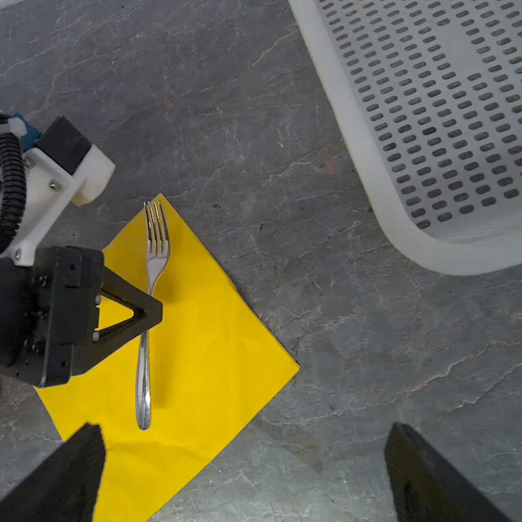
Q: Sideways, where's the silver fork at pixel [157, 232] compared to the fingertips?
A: 7.6 centimetres left
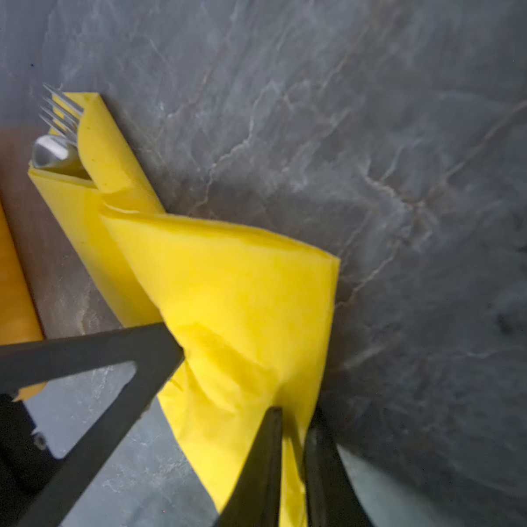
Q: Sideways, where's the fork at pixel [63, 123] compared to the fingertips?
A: 10.0 centimetres left
